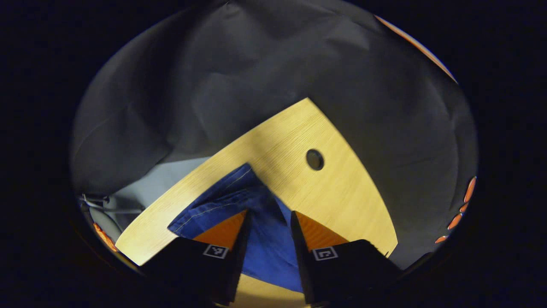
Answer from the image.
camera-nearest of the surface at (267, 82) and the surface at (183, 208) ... The surface at (183, 208).
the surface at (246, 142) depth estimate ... 26.4 cm.
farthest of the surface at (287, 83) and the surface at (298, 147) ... The surface at (287, 83).
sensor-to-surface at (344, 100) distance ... 30.6 cm.
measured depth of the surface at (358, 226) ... 33.0 cm.
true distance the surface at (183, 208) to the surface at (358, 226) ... 48.8 cm.
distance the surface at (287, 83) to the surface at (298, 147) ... 24.8 cm.
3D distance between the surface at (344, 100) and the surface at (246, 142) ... 28.7 cm.
